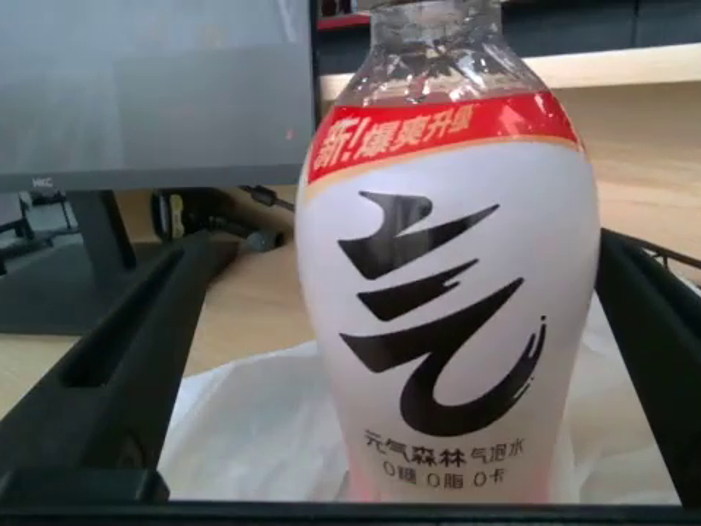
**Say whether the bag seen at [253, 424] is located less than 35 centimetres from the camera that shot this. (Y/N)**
Y.

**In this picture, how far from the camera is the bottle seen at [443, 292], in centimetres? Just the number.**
8.5

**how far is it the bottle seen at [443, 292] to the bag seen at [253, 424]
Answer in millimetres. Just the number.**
119

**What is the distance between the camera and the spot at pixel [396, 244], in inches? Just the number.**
3.4

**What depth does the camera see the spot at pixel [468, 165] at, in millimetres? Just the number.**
82

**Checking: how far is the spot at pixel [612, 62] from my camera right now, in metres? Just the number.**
0.263

